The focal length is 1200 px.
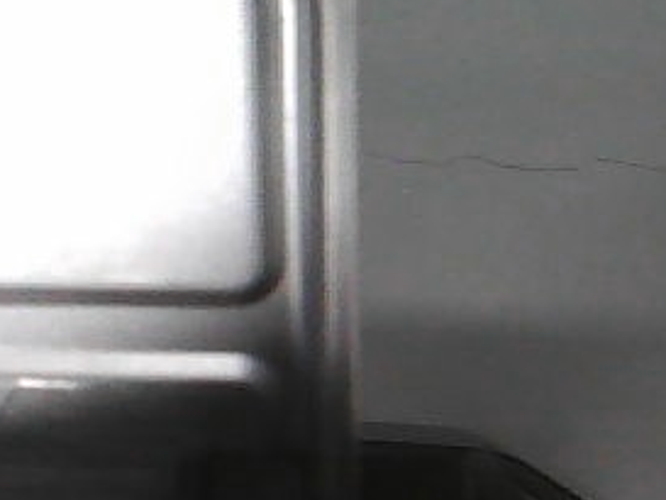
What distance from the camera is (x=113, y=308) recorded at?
120 millimetres

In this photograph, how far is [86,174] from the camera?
11.7 centimetres

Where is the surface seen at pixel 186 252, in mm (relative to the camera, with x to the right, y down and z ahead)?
(-14, 0, 118)

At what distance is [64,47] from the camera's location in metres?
0.11

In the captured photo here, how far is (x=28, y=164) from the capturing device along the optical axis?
0.385 feet

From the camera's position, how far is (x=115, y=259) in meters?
0.12

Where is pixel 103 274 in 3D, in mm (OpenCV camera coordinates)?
(-23, 2, 120)

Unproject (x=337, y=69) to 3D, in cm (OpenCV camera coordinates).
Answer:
(0.0, -1.7, 11.1)

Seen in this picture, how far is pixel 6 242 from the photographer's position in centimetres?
12.0

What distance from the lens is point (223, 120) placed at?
0.12 m

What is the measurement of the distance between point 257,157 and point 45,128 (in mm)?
21

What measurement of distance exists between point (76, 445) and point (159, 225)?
0.083 feet

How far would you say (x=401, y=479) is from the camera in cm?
10.8

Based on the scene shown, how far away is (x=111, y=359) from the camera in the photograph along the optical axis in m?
0.12

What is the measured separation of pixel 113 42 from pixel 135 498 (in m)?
0.05
